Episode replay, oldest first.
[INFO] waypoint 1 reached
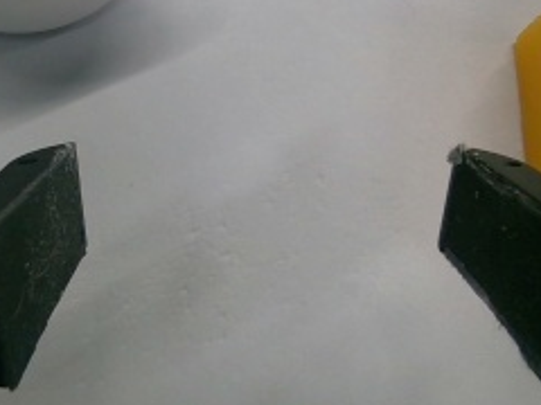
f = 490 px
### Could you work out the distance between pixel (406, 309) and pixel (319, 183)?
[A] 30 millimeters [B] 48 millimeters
[B] 48 millimeters

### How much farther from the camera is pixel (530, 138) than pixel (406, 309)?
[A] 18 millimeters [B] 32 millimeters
[B] 32 millimeters

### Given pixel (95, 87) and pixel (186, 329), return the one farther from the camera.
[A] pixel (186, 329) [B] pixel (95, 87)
[B] pixel (95, 87)

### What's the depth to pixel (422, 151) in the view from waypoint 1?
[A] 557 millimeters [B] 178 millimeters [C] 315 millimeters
[B] 178 millimeters

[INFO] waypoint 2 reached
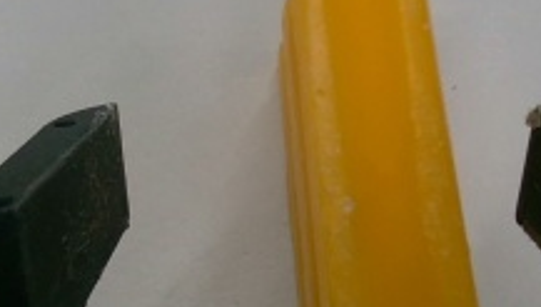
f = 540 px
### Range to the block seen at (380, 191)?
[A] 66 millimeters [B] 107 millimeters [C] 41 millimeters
[B] 107 millimeters

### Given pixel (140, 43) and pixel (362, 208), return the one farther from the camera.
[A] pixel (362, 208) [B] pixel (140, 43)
[B] pixel (140, 43)

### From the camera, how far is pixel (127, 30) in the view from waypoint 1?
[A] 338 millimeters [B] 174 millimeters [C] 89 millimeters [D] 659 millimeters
[B] 174 millimeters

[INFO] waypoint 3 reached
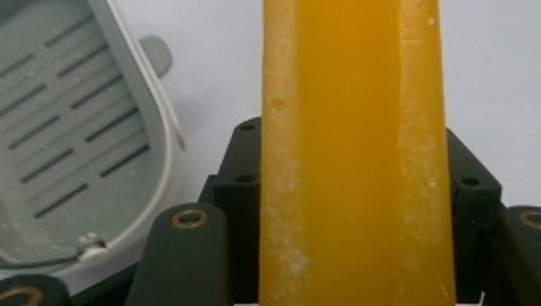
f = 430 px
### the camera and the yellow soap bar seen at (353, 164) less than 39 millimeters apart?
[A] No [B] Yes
[A] No

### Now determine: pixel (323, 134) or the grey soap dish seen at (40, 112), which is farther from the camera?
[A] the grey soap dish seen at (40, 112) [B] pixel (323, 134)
[A] the grey soap dish seen at (40, 112)

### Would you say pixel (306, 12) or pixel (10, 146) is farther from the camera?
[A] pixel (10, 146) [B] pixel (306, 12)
[A] pixel (10, 146)

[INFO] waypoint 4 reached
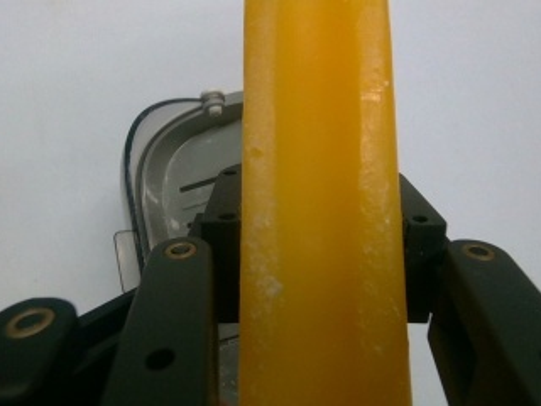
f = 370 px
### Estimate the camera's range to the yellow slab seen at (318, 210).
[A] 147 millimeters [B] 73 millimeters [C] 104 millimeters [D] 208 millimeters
[B] 73 millimeters

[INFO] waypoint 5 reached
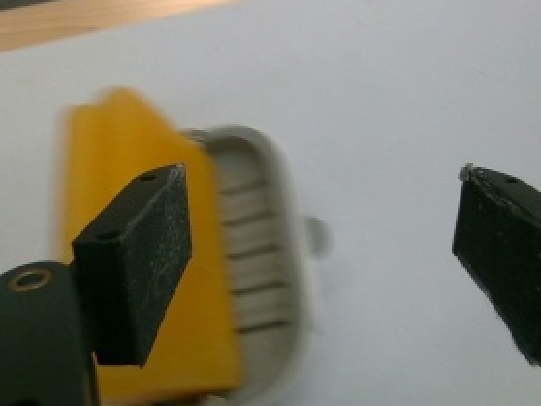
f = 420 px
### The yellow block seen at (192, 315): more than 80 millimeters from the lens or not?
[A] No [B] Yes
[B] Yes

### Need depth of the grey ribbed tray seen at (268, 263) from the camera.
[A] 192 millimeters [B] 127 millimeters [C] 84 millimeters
[A] 192 millimeters

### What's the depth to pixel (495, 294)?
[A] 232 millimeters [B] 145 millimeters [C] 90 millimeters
[C] 90 millimeters

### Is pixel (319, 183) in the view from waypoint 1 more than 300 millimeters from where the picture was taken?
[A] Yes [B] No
[B] No

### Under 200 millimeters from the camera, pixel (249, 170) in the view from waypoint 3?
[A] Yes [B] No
[A] Yes

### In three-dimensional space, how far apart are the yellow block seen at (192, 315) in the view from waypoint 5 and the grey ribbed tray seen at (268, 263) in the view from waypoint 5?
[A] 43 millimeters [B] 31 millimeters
[A] 43 millimeters

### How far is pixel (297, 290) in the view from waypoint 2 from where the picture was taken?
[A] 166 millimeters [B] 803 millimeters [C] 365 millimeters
[A] 166 millimeters

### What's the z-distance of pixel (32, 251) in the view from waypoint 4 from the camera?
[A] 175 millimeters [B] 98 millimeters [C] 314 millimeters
[A] 175 millimeters

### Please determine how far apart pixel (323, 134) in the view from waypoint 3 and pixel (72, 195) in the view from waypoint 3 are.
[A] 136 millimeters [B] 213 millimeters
[A] 136 millimeters

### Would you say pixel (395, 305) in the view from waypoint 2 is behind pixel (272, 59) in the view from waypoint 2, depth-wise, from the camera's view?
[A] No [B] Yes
[A] No

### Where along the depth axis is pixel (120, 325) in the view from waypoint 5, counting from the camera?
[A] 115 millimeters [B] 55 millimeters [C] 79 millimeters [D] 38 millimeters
[C] 79 millimeters

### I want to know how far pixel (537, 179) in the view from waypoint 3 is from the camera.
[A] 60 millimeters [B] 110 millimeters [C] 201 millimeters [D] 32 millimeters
[C] 201 millimeters

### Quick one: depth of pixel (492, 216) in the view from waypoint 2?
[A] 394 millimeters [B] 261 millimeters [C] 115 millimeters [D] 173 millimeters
[D] 173 millimeters

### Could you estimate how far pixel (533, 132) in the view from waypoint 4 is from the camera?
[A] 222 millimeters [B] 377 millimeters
[A] 222 millimeters

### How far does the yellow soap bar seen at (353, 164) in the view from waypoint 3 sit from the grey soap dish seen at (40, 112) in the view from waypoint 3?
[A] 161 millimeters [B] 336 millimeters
[A] 161 millimeters

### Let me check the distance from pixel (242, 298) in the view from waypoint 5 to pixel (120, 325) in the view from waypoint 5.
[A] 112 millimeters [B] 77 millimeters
[A] 112 millimeters

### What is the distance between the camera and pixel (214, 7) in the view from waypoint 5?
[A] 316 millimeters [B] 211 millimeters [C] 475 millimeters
[A] 316 millimeters

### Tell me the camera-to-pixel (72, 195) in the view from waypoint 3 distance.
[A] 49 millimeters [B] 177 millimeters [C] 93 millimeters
[B] 177 millimeters

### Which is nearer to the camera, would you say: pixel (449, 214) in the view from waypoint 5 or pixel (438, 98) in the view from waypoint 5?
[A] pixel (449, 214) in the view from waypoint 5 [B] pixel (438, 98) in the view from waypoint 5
[A] pixel (449, 214) in the view from waypoint 5

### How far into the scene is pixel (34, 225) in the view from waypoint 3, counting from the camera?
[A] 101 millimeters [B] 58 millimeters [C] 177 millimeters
[C] 177 millimeters

